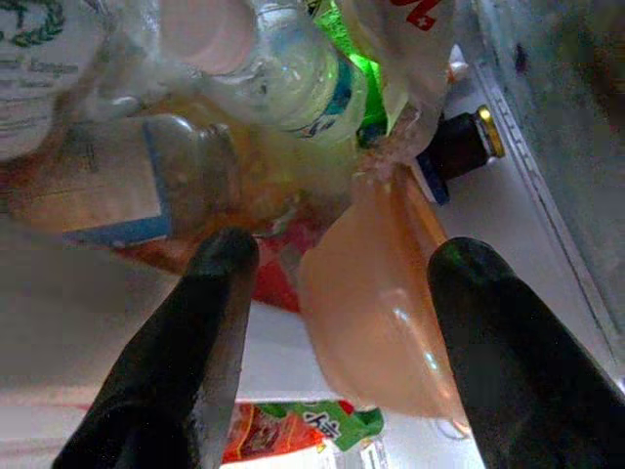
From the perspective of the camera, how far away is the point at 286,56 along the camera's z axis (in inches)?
6.03

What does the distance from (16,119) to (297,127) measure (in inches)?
4.37

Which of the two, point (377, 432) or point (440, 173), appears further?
point (440, 173)

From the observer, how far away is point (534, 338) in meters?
0.065

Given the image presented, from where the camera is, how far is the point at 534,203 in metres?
0.478

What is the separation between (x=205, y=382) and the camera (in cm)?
6.2

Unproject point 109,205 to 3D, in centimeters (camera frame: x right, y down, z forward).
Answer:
(-11.1, -1.6, 21.1)

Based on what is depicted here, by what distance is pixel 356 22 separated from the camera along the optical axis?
0.786 ft

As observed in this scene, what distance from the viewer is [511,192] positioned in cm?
49.4

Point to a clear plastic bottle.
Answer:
(293, 68)

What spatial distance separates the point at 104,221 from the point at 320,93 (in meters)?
0.135

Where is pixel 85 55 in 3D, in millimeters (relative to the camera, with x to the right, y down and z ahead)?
(-85, -67, 144)

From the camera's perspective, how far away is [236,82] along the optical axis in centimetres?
15.2

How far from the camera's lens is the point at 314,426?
399 millimetres

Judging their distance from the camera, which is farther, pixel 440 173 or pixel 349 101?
pixel 440 173

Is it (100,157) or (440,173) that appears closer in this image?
(100,157)

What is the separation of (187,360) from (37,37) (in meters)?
0.121

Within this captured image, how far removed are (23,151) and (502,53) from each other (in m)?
0.420
